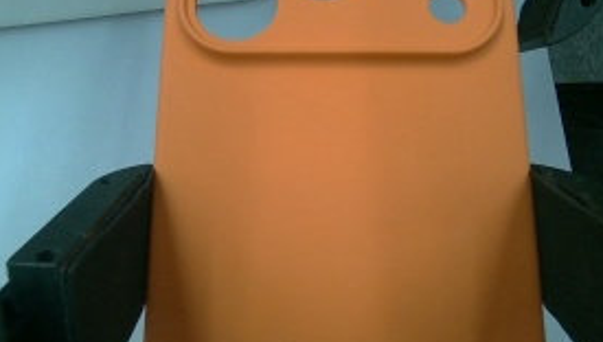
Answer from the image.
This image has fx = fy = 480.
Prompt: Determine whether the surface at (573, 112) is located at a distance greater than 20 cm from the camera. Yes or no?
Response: Yes

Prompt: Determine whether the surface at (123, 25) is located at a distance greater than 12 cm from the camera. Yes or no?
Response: Yes

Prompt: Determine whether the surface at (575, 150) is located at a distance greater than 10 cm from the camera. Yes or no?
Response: Yes

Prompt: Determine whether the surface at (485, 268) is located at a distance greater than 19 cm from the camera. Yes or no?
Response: No

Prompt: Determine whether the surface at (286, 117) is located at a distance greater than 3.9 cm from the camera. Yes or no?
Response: Yes

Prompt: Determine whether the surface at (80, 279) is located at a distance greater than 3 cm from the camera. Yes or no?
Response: Yes

